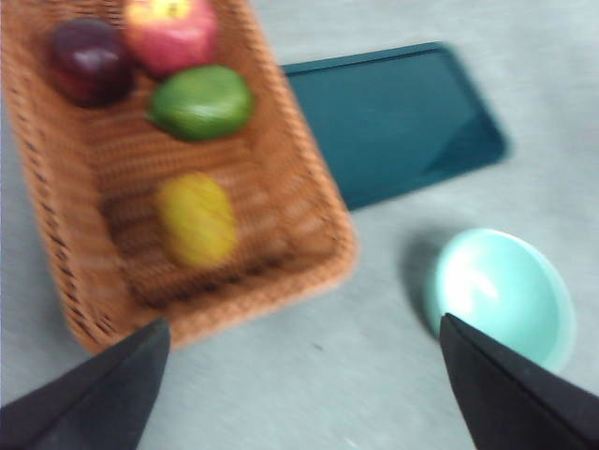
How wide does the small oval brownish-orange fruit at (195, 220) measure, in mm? roughly 50 mm
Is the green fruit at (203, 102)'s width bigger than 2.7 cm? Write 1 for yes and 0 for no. 1
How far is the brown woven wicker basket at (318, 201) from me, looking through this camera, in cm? roughly 32.7 cm
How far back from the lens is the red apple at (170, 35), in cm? roughly 32.2 cm
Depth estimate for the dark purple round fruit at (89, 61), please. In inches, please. roughly 12.0 in
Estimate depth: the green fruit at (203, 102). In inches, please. roughly 12.9 in
